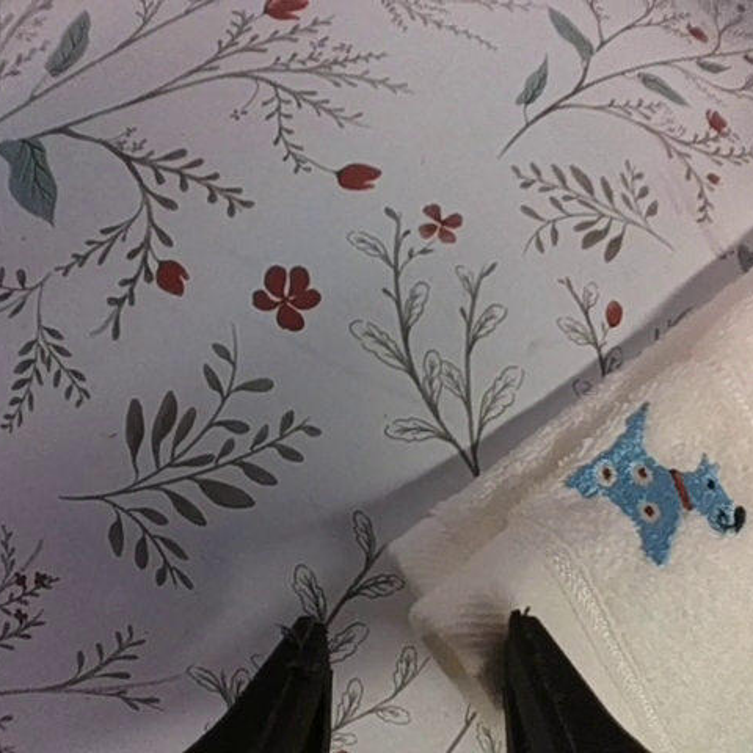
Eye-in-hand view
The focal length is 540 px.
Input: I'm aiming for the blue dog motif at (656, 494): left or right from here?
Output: Right.
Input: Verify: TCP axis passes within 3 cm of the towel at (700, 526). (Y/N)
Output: N.
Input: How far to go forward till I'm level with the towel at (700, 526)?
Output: ~1.2 in.
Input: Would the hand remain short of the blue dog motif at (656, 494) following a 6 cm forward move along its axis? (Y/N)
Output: N.
